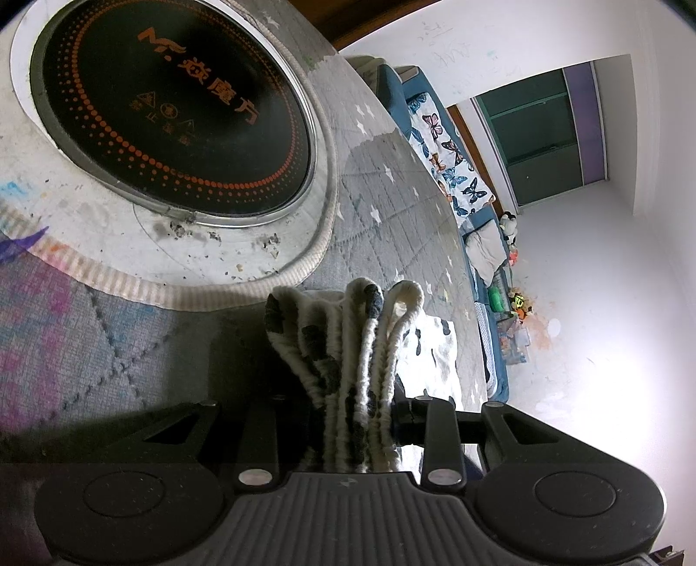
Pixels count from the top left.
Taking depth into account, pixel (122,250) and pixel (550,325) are 349 centimeters apart.
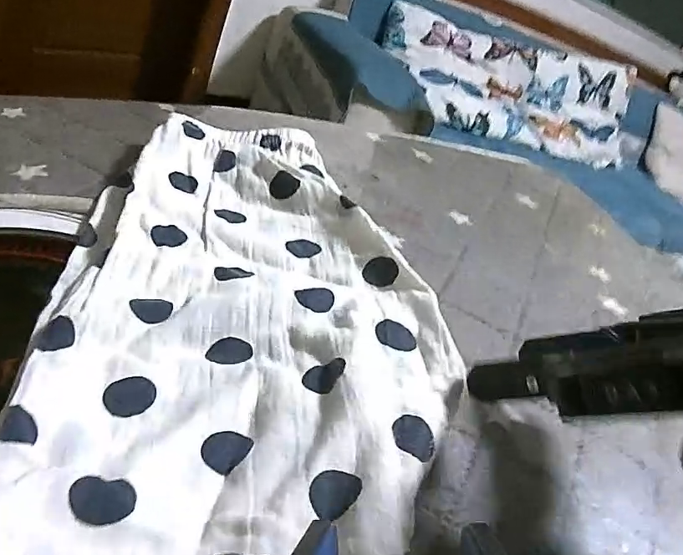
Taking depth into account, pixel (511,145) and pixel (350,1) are 75 centimeters apart.
